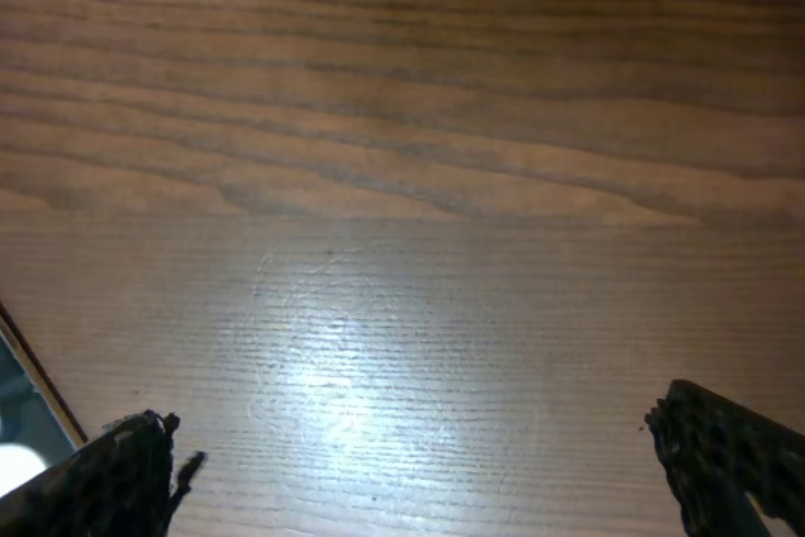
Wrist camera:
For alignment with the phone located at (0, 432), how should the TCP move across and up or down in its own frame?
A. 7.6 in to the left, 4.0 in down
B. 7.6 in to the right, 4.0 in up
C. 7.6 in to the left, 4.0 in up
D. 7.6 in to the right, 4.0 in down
A
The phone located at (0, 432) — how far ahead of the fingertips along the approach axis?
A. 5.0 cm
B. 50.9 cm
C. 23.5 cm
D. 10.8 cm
D
